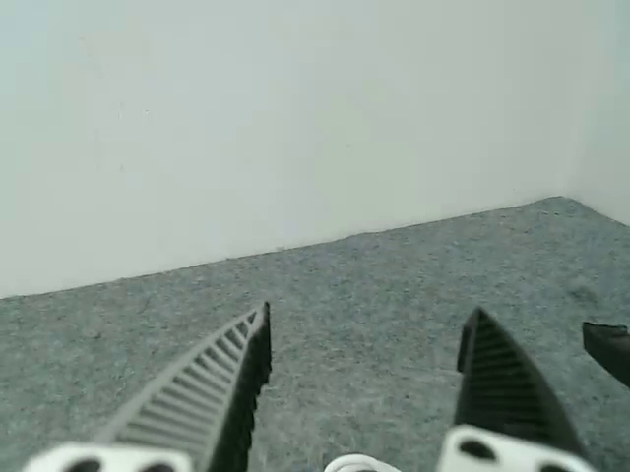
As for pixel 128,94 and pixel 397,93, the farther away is pixel 397,93.
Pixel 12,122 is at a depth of 42.6 centimetres.
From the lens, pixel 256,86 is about 51.6 centimetres away.
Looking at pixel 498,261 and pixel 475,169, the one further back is pixel 475,169.
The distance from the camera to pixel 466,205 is 76.2 centimetres.
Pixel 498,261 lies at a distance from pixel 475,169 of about 17.6 centimetres.
